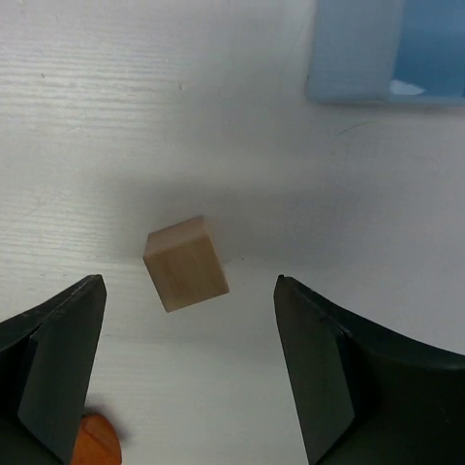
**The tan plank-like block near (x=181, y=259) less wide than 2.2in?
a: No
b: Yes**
b

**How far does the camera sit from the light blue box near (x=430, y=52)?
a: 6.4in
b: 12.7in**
a

